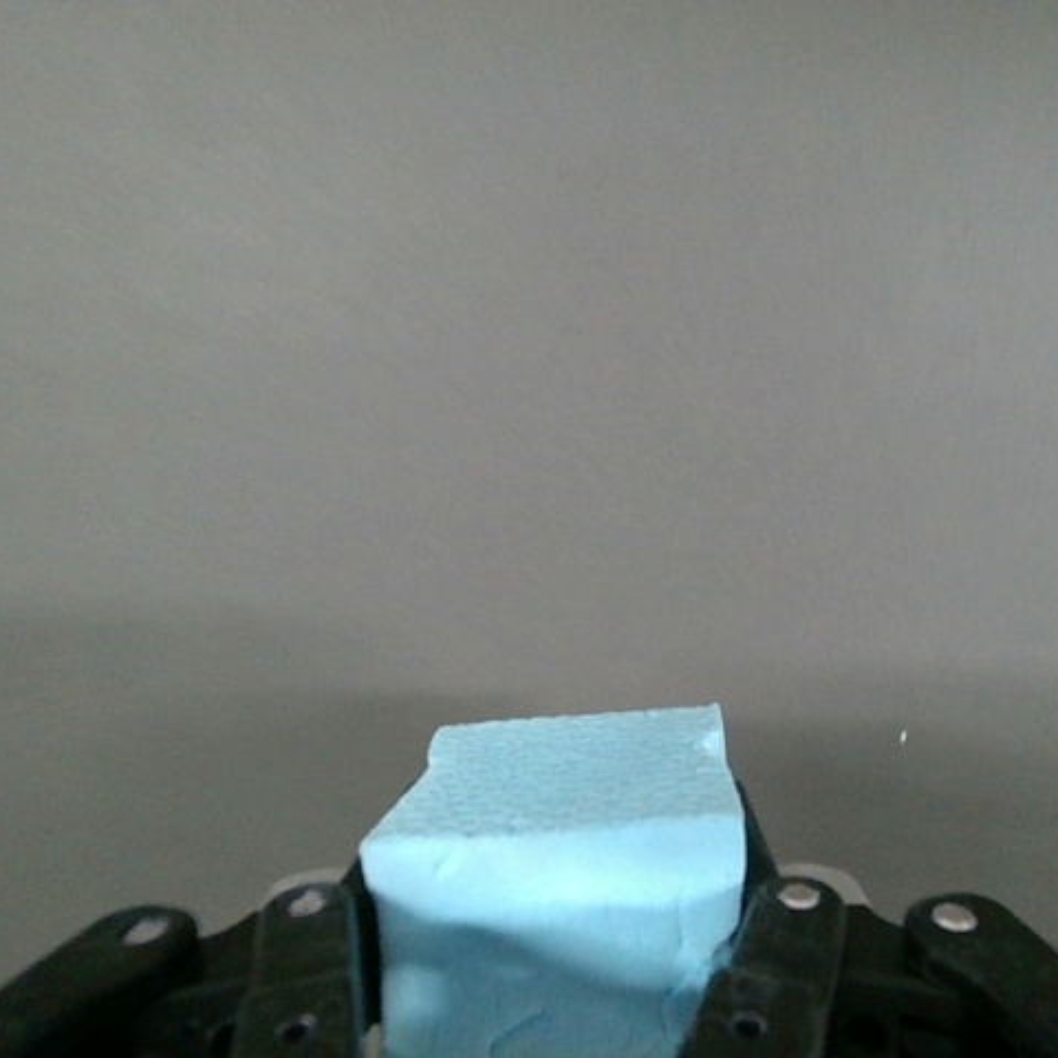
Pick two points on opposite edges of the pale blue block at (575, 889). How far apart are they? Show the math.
Actual size ≈ 5.1 cm
Endpoints: (378, 904), (741, 877)
Size in pixels = √((741 − 378)² + (904 − 877)²) = 364 px
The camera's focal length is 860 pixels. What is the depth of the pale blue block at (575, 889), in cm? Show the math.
Distance from the camera = focal length × actual size ÷ size in pixels = 860 × 5.1 ÷ 364 = 12.0 cm
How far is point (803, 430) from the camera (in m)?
0.290
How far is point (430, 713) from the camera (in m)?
0.298
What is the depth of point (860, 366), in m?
0.288
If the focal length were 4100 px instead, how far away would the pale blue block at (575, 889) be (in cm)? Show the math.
Distance from the camera = focal length × actual size ÷ size in pixels = 4100 × 5.1 ÷ 364 = 57.4 cm
